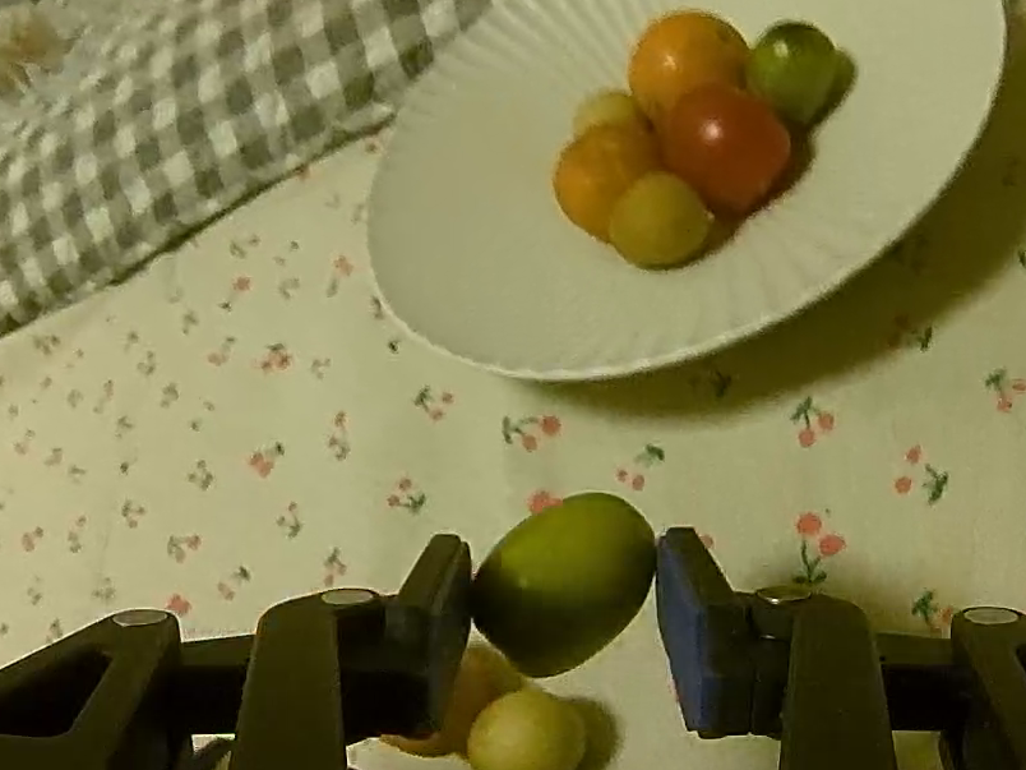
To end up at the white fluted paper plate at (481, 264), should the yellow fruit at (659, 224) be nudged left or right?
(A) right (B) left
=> (B)
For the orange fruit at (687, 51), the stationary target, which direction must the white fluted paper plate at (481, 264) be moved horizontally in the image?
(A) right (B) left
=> (A)
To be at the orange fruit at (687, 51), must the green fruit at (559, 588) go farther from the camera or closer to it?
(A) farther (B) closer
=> (A)
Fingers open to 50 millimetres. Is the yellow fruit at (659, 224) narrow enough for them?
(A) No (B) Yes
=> (B)
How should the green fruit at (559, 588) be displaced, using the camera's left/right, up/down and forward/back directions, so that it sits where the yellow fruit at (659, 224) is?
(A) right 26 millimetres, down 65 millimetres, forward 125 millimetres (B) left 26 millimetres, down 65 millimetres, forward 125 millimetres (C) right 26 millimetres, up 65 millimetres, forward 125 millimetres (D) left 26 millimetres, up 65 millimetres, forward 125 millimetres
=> (C)
